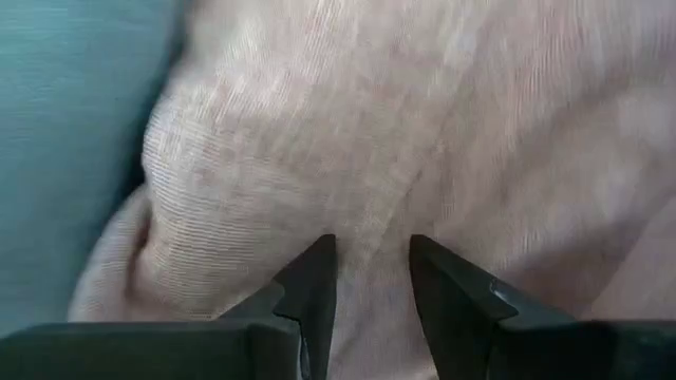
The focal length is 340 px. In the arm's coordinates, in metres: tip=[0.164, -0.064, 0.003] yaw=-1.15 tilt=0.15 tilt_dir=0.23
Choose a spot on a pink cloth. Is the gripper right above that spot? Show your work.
Pink cloth: at (370, 259)
Going straight down, the gripper lands at: (372, 252)
Offset right in the image ≈ -0.001 m
Offset up in the image ≈ -0.002 m
Image right, in the arm's axes = (cos(yaw), sin(yaw)) = (cos(-1.15), sin(-1.15)) = (0.408, -0.913)
Image up, in the arm's axes = (-sin(yaw), cos(yaw)) = (0.913, 0.408)
Move = offset right × image right + offset up × image up = -0.001 × (0.408, -0.913) + (-0.002) × (0.913, 0.408) = (-0.002, 0.000) m
Target = tip + move = (0.164, -0.064) + (-0.002, 0.000) = (0.162, -0.064) m
Length of the move = √((-0.002)² + 0.000²) = 0.002 m
Lined up (within 0.02 m)? 0.002 < 0.02, so yes
